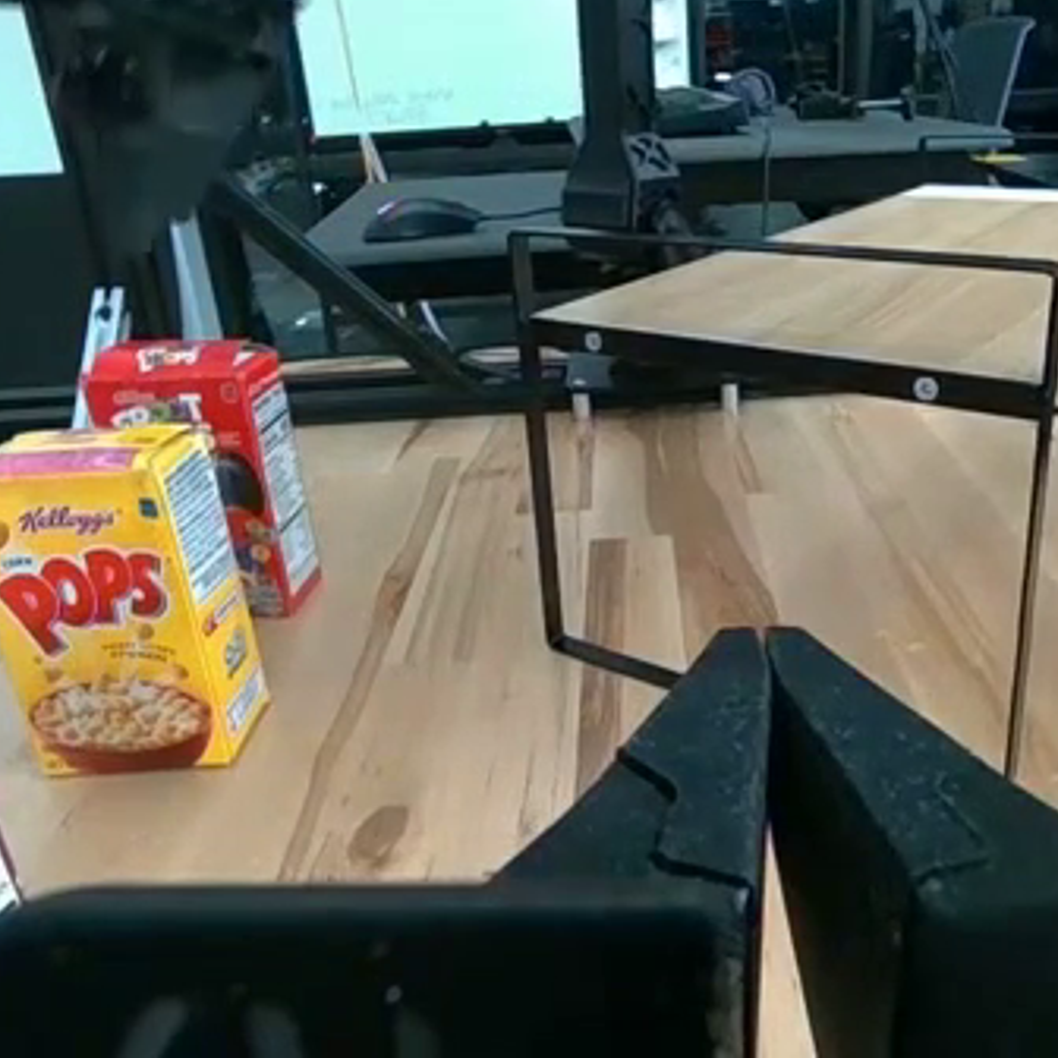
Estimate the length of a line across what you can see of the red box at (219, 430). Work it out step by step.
Real size ≈ 12.0 cm
Edge pixels: (146, 344), (316, 544)
Size in the image = √((316 − 146)² + (544 − 344)²) = 262 px
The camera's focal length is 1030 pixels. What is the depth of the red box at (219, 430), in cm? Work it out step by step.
Depth = focal length × real size / size in the image = 1030 × 12.0 / 262 = 47.2 cm
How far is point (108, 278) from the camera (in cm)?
69.5
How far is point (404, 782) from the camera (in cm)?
37.0
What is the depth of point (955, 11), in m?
3.404
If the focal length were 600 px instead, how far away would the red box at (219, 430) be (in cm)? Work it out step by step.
Depth = focal length × real size / size in the image = 600 × 12.0 / 262 = 27.5 cm
